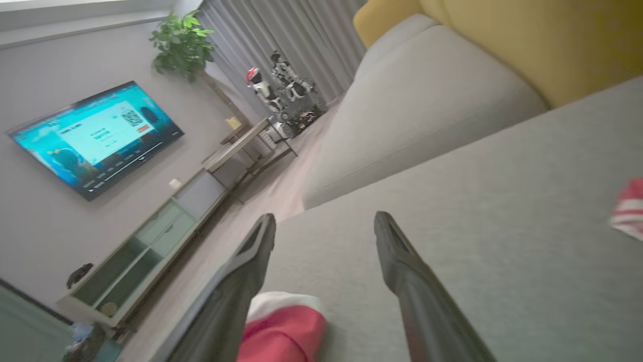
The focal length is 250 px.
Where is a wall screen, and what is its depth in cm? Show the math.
Location: (95, 136)
Edges: (75, 103), (125, 175)
Size in pixels = sqrt((125 - 75)**2 + (175 - 103)**2) = 88 px
Physical size ~ 73.7 cm
Distance from the camera = focal length * physical size / size in pixels = 250 * 73.7 / 88 = 209.4 cm
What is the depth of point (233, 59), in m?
3.628
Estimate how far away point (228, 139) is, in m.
2.954
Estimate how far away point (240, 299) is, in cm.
7.2
